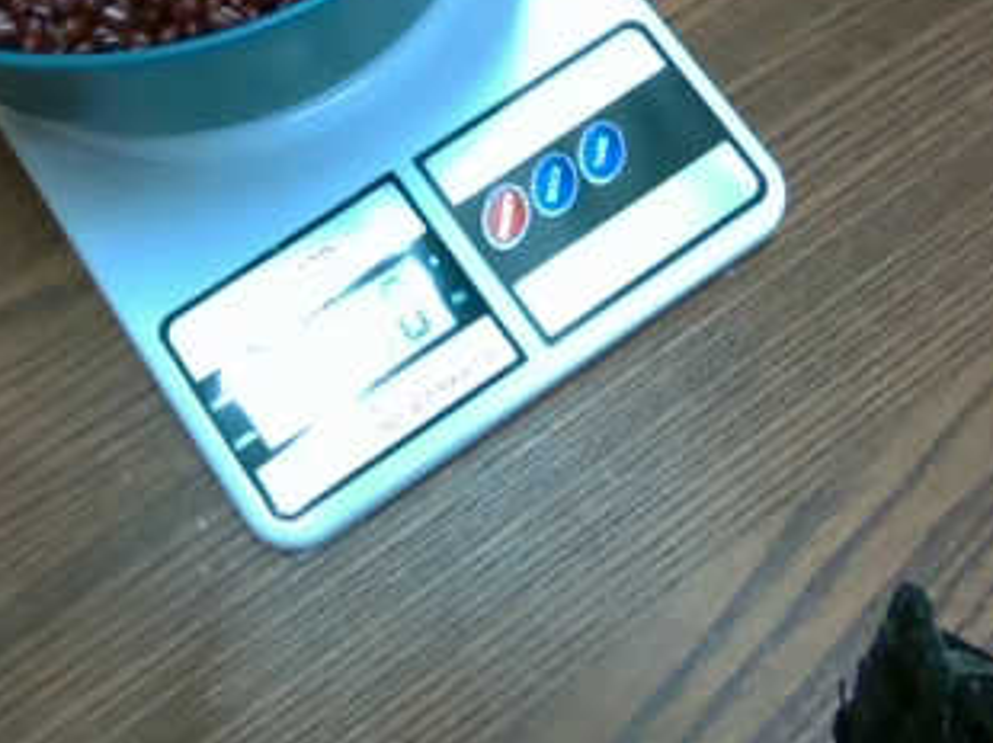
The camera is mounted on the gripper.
the rectangular display located at (344,341) - width (mm)	67
distance from camera to the rectangular display located at (344,341) (mm)	244
the scale located at (369,261) camera depth (mm)	248
